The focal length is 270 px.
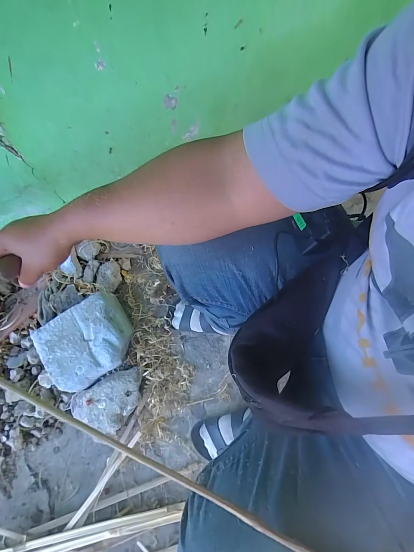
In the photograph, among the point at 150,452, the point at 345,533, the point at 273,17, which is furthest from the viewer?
the point at 150,452

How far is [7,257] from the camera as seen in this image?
1.140 ft

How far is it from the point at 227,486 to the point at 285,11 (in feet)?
2.395

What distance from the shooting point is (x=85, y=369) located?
670 millimetres

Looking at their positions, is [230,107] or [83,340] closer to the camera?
[230,107]

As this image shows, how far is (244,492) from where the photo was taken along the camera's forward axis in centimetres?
30.5

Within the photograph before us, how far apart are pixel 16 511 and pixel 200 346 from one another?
0.609 meters

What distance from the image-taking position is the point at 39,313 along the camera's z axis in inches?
29.22

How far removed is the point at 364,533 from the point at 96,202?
457 mm

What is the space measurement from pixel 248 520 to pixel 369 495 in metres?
0.137

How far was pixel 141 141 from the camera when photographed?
0.576 m

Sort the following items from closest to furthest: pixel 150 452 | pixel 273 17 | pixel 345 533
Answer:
pixel 345 533, pixel 273 17, pixel 150 452

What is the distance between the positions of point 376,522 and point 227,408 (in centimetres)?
44.5

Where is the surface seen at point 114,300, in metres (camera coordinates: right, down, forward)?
(-0.264, 0.069, 0.761)

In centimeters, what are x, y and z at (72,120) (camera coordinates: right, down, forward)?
(-23.9, -27.7, 47.5)

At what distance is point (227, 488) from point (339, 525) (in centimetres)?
12.0

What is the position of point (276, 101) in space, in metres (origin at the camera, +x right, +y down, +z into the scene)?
(0.157, -0.394, 0.603)

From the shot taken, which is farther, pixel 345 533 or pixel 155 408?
pixel 155 408

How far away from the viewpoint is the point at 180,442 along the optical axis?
684 millimetres

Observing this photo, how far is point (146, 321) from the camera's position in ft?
2.513

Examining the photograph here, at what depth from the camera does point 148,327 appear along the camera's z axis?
762 millimetres

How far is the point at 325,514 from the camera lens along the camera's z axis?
27.8 cm
